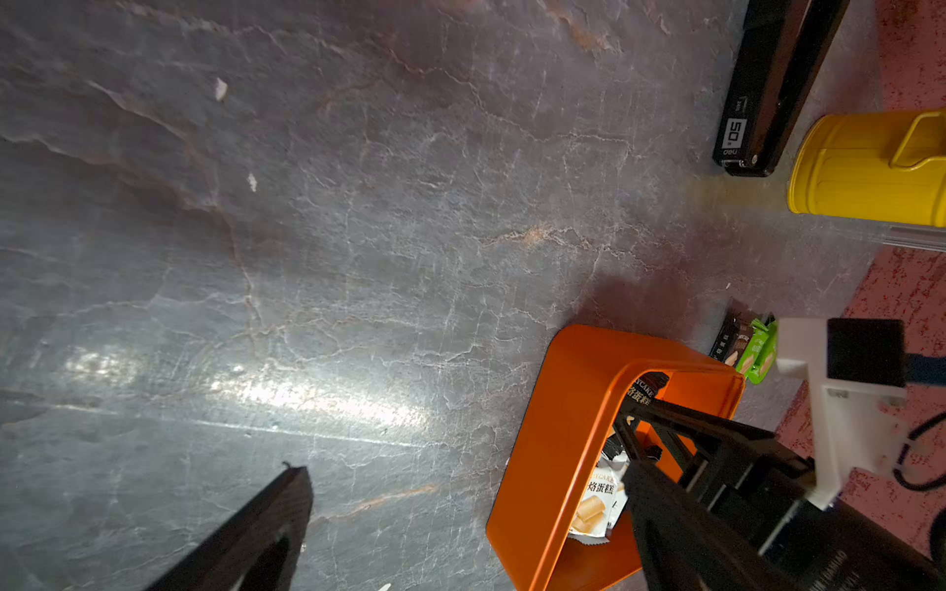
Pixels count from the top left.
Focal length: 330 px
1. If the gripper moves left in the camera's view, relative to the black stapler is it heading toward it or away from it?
Away from it.
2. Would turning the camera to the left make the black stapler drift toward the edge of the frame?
Yes.
